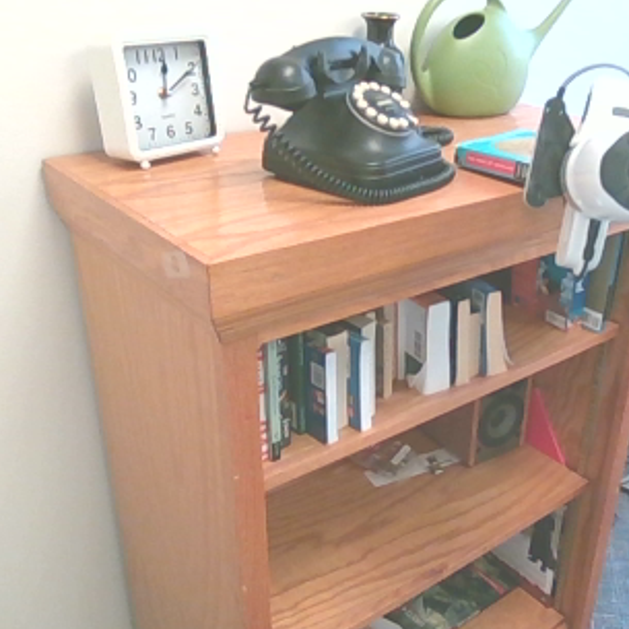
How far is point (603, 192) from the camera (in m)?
0.665
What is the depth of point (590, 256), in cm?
81.7
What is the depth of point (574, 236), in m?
0.829
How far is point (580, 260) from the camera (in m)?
0.823
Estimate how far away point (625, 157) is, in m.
0.646
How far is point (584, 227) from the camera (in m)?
0.827
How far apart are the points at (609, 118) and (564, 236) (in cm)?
13.8
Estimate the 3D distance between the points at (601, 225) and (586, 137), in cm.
9.7
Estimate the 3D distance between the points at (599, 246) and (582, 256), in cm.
2.6
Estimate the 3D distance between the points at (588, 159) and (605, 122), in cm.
11.1
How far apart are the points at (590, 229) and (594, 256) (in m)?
0.034
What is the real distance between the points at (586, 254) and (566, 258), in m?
0.030
